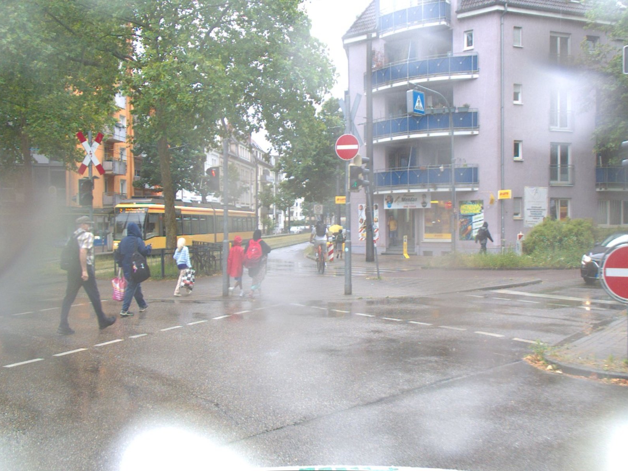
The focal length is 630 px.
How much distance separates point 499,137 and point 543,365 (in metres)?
26.2

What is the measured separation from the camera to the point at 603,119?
102 ft

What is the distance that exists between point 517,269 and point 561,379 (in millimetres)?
1278

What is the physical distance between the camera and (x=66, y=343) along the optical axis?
9.25 m

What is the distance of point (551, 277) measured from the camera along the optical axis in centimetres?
739

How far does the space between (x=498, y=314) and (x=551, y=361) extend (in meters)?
0.78

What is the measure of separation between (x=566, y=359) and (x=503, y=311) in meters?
0.85

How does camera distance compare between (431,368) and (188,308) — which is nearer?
(431,368)

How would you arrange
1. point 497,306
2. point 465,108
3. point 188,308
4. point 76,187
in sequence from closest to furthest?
point 497,306
point 188,308
point 465,108
point 76,187

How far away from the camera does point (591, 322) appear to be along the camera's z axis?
7.23 meters

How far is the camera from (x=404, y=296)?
14899 mm

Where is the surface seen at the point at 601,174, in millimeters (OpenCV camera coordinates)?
(3275, -658, 7211)

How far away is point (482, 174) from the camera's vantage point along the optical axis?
106ft

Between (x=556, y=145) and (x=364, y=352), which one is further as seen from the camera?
(x=556, y=145)

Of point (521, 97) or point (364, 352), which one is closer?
point (364, 352)

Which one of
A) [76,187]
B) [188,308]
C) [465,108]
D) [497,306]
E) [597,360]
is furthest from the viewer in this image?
[76,187]

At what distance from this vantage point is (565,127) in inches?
1301

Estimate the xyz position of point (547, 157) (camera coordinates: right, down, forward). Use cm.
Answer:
(1204, -386, 3262)

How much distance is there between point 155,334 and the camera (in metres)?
9.47

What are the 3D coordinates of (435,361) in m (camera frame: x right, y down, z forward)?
(1.45, 1.43, 7.55)

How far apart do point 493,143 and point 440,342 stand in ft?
83.0

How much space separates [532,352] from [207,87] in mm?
12750

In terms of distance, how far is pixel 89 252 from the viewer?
990 centimetres
